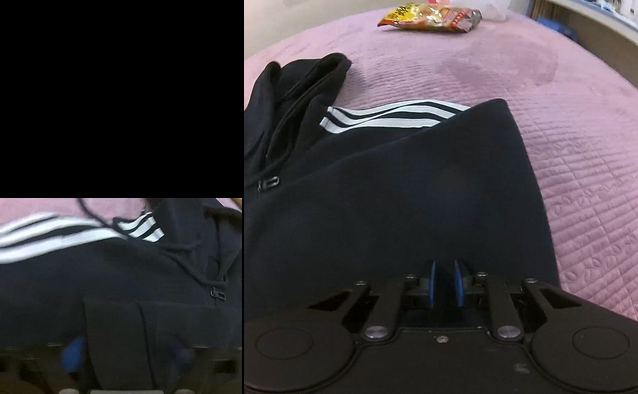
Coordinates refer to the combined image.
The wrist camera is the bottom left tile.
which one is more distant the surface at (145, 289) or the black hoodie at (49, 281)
the surface at (145, 289)

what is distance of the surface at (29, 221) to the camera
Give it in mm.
around 179 millimeters

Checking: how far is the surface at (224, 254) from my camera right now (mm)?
around 273 millimeters

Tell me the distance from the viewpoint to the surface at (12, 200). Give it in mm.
around 189 millimeters

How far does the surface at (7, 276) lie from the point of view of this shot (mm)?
around 138 millimeters

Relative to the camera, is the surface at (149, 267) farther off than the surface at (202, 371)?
yes

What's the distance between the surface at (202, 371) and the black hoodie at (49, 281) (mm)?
around 132 millimeters

